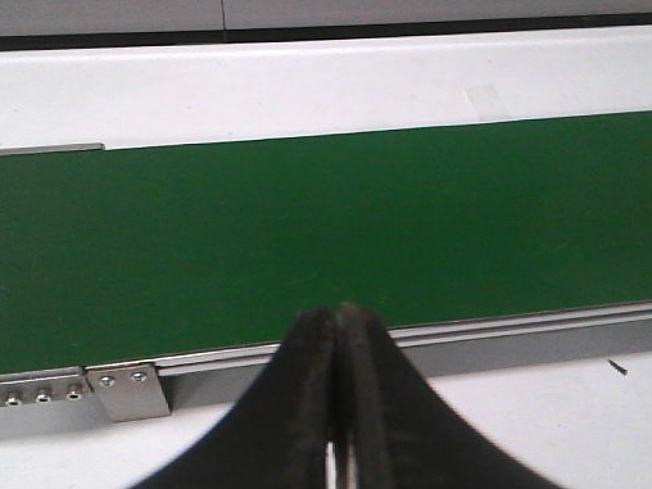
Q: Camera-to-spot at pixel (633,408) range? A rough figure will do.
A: The spot at pixel (633,408) sits about 16 in away.
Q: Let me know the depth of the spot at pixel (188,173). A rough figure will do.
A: It's 16 in away.
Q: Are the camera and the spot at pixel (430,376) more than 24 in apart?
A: Nope
